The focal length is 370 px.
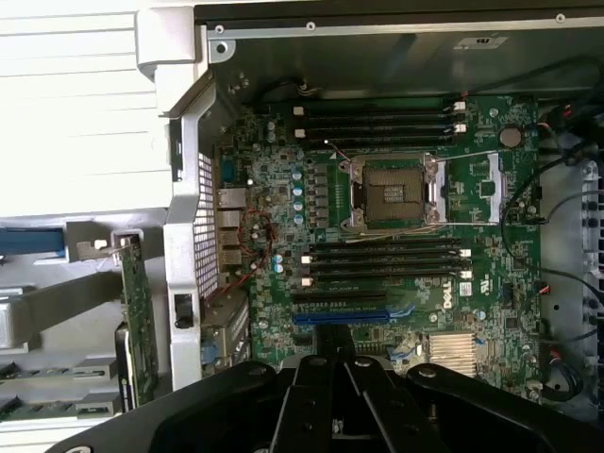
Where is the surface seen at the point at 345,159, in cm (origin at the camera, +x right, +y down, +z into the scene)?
(4.3, -6.8, 35.7)

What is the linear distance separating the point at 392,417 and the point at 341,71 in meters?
0.260

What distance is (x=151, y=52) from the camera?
0.666ft

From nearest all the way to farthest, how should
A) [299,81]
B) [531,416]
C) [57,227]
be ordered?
[531,416] → [299,81] → [57,227]

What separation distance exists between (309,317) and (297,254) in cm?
6.2

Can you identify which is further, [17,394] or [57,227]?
[17,394]

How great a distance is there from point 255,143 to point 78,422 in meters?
0.321

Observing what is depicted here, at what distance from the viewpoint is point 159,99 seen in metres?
0.207

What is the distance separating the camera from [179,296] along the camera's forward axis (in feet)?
0.682

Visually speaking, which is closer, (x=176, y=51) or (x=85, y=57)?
(x=176, y=51)

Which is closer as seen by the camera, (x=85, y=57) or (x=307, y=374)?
(x=307, y=374)

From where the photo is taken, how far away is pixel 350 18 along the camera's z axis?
0.666 feet

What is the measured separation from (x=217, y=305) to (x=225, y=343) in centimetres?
5.8

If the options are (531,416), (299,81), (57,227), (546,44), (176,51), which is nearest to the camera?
(531,416)

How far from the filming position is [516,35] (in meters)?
0.223

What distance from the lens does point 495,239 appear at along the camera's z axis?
361 mm

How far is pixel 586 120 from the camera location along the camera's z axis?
0.361 m

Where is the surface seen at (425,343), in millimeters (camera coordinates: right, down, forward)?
(122, 111, 363)

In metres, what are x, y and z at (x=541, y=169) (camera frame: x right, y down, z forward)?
(0.217, -0.055, 0.332)

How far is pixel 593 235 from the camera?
0.372m

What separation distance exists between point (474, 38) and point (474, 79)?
4.55 inches

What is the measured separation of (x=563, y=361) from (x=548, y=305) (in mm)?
57

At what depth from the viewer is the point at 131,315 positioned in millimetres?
303
